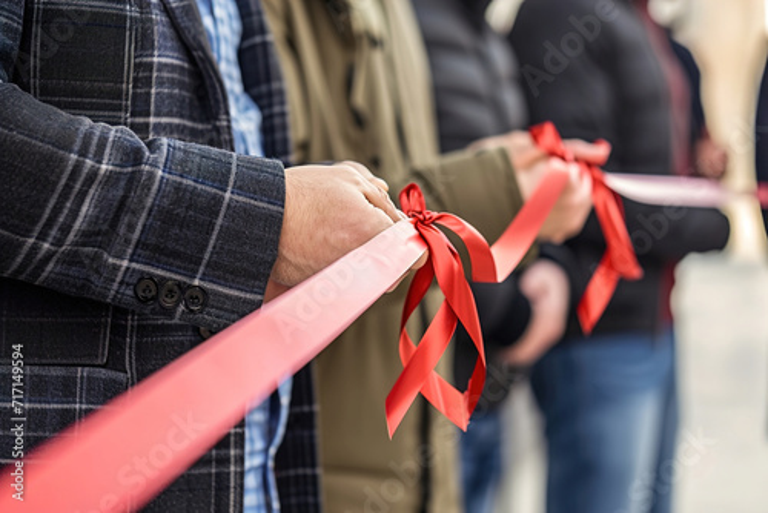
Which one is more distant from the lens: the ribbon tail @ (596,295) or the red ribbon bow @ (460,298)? the ribbon tail
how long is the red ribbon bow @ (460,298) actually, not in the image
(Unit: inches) around 10.7 inches
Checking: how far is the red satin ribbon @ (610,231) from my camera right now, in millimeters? around 1481 millimeters
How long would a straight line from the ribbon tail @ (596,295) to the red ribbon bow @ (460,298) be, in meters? around 0.354 meters
